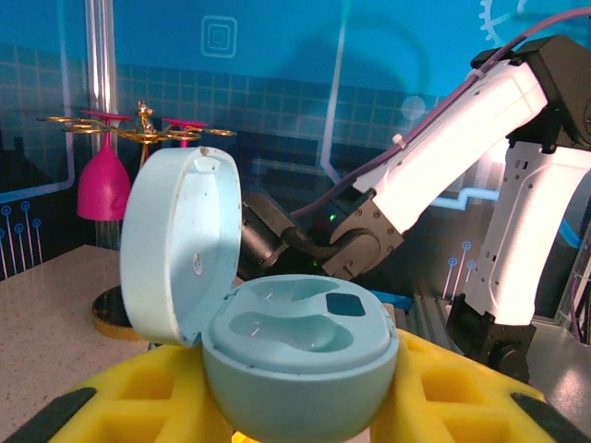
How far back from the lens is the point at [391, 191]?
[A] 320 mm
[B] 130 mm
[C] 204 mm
[A] 320 mm
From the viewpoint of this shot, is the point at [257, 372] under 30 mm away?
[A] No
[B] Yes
[A] No
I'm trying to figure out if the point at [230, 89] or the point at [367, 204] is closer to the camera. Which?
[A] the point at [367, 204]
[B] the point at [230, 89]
[A] the point at [367, 204]
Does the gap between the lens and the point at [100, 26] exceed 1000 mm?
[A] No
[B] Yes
[A] No
